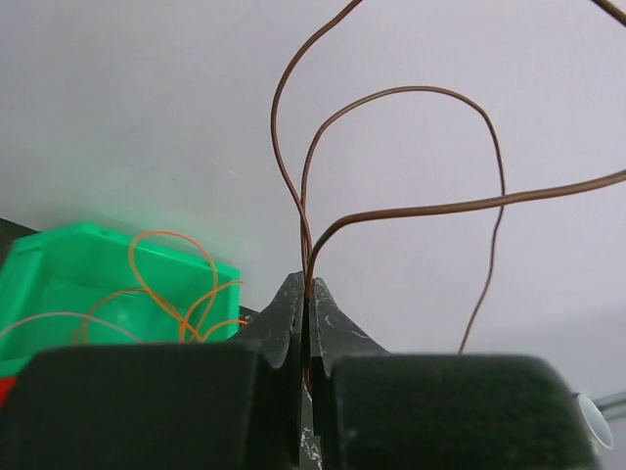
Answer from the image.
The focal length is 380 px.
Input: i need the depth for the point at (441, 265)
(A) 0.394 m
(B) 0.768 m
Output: A
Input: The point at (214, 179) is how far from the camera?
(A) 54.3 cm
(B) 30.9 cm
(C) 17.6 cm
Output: B
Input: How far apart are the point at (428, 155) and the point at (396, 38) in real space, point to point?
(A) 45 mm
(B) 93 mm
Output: B
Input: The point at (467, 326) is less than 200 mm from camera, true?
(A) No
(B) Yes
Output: A
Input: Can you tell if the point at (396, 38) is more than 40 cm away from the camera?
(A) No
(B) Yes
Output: A
